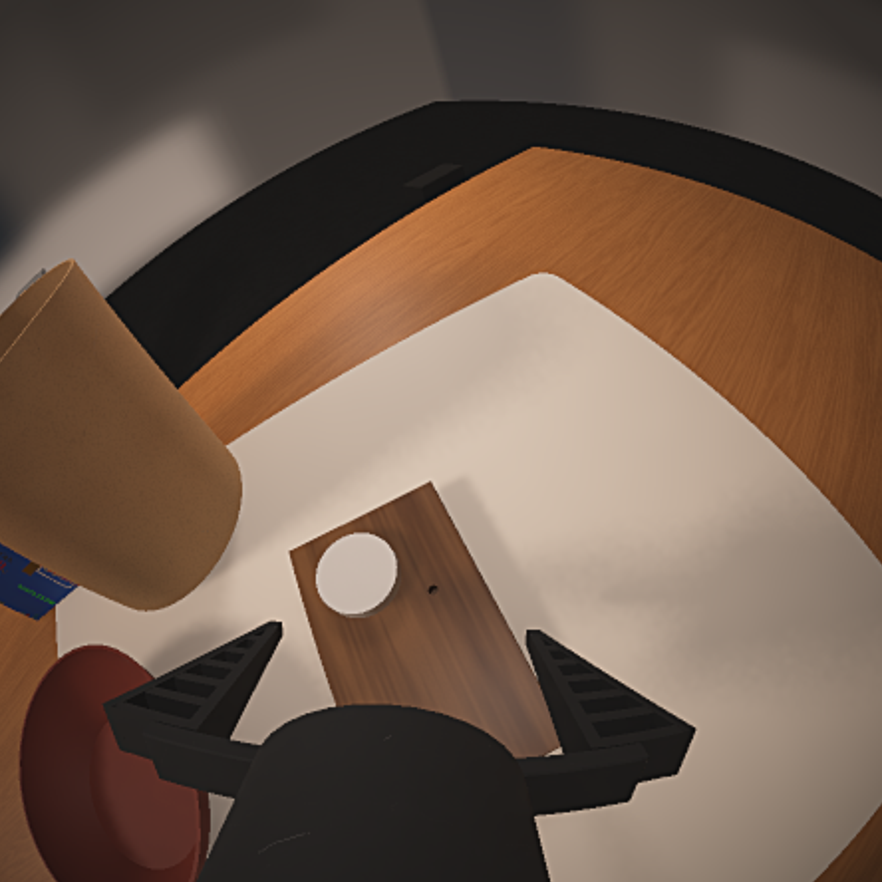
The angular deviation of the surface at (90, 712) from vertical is 46°.
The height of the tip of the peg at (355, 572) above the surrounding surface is 0.7 centimetres.
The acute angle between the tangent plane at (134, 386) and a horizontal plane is 89°.
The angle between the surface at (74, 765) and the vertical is 46°.
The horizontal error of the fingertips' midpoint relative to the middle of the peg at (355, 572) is 4.3 centimetres.
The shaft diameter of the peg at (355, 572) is 3.8 centimetres.
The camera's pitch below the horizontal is 52°.
